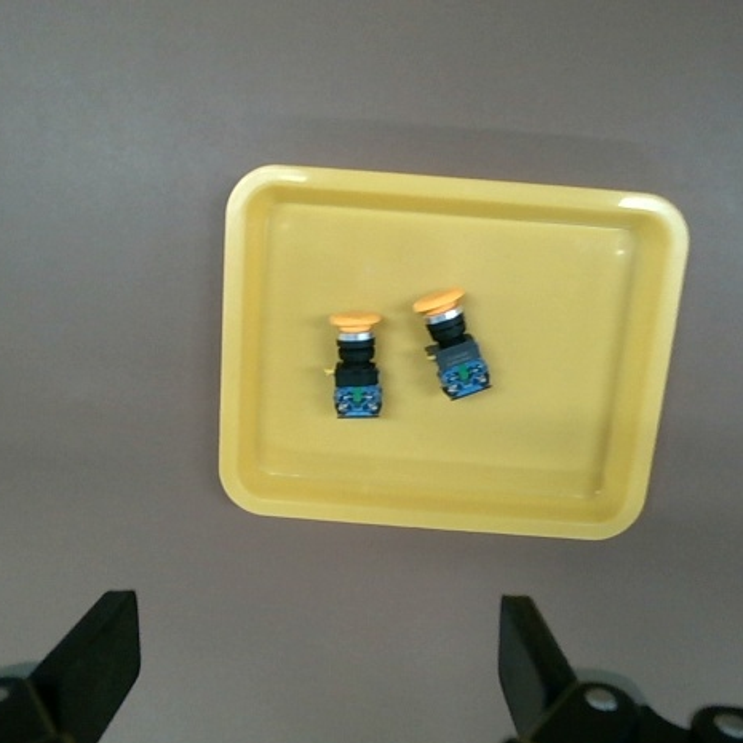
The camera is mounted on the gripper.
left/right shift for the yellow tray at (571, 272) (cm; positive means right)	17.0
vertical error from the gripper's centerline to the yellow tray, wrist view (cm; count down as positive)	-11.0
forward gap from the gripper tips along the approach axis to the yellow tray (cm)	32.2
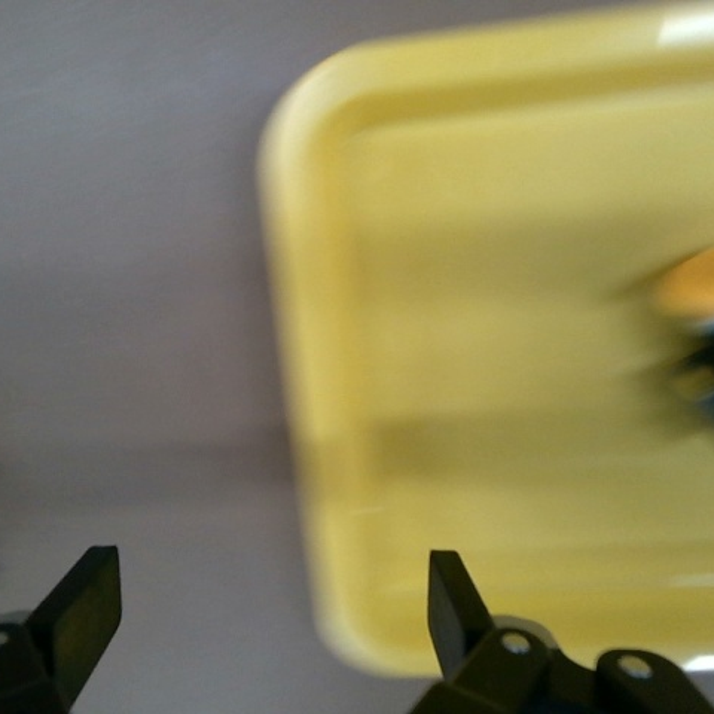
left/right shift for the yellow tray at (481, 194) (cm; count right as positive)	7.5
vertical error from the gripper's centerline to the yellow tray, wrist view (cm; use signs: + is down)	-11.6
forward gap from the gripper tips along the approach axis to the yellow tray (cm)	7.1
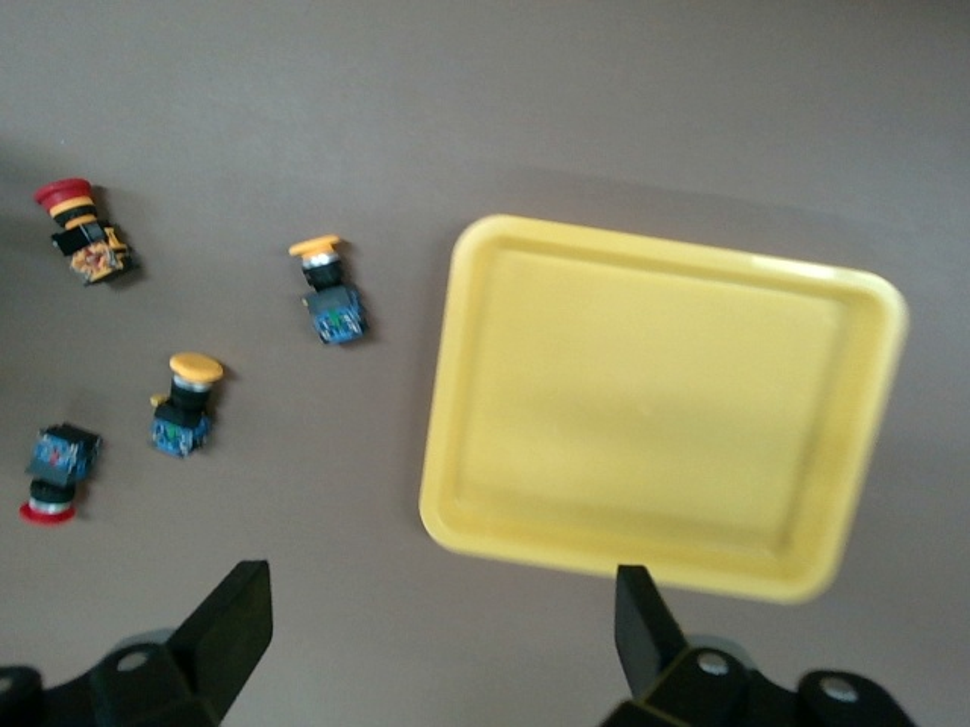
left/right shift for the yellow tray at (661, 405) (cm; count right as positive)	15.2
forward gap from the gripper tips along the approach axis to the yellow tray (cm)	30.6
